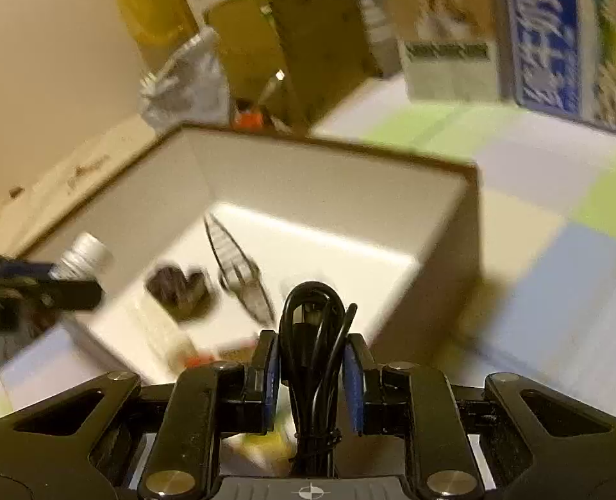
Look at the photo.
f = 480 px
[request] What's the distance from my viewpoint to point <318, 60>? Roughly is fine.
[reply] 1.31 m
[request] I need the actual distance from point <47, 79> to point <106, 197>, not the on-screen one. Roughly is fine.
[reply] 1.31 m
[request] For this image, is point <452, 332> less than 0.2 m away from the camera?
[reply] no
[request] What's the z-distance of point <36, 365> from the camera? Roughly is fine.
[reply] 0.45 m
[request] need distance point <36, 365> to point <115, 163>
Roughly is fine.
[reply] 1.11 m
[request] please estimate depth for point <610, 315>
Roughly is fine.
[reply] 0.33 m
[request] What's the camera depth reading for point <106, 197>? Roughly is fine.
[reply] 0.46 m
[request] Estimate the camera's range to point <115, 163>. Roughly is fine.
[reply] 1.44 m
